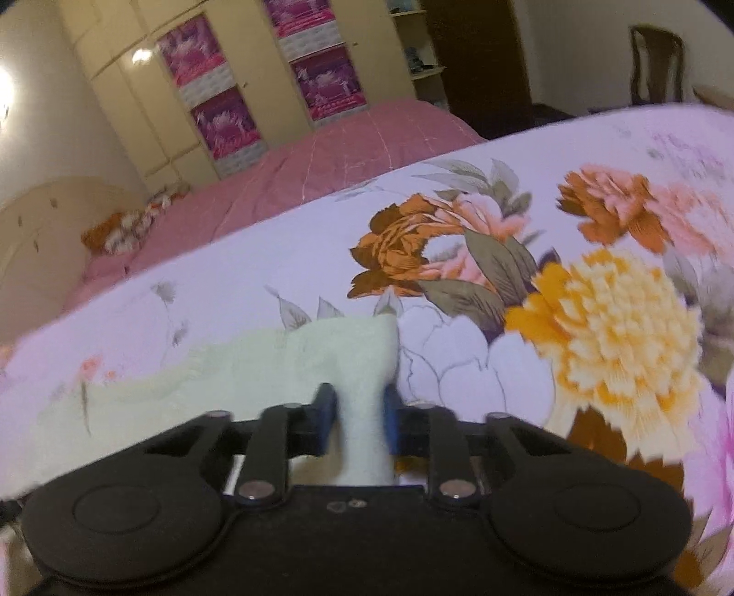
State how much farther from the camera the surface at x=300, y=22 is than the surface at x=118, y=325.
1.206 m
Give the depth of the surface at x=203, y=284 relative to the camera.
0.291 m
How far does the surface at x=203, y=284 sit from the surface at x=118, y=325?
0.129 m
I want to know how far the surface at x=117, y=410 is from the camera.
0.216 m
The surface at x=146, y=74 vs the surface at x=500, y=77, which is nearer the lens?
The surface at x=146, y=74
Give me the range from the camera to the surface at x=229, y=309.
0.252 m
